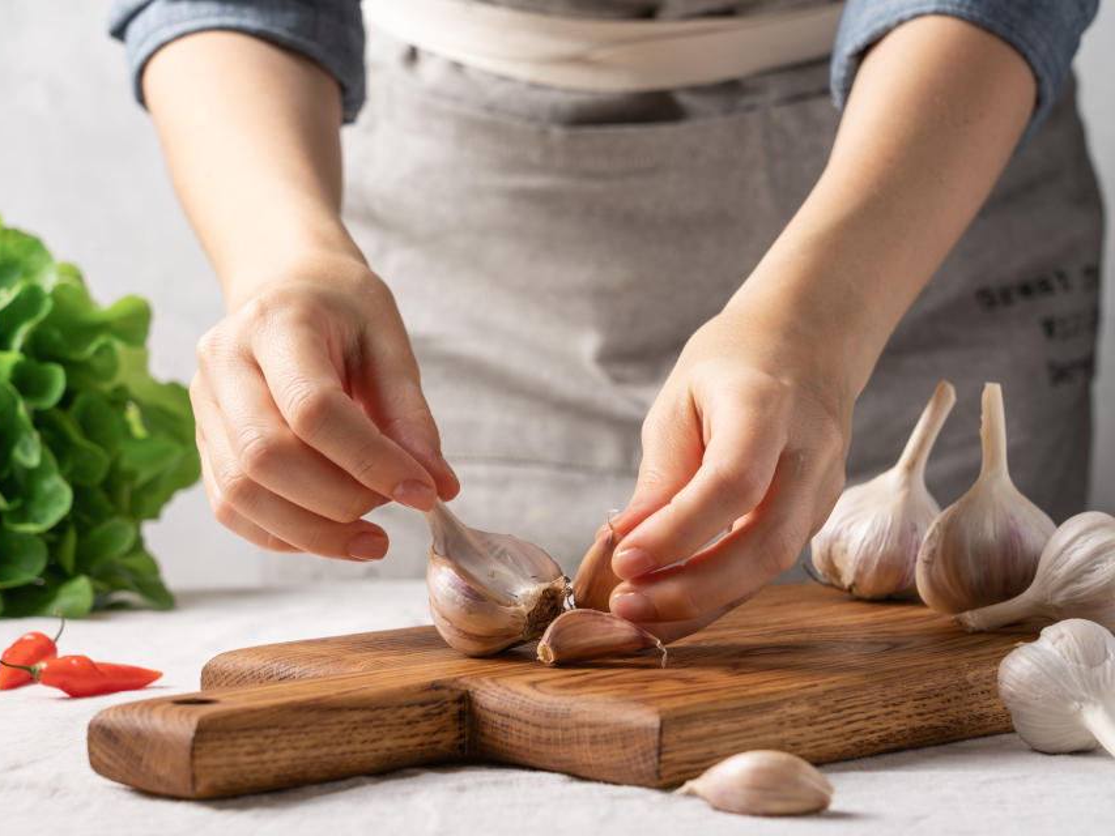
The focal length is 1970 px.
distance the wooden cutting board at column 578, row 708 to the surface at column 1073, row 647: 17.9 centimeters
measured depth of the wooden cutting board at column 578, row 708: 66.2 centimeters
the surface at column 675, row 430 observed depth: 76.7 centimeters
